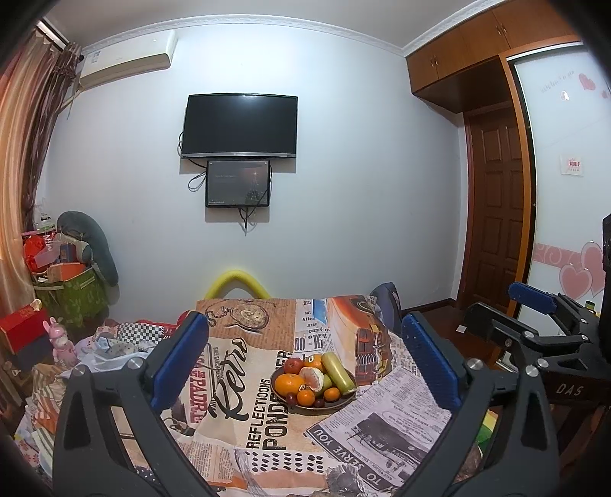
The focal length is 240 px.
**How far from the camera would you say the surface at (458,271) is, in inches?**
80.2 inches

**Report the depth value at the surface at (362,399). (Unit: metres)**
0.422 metres

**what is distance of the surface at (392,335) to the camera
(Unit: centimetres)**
69.1 centimetres

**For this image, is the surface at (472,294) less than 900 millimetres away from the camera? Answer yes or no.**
No

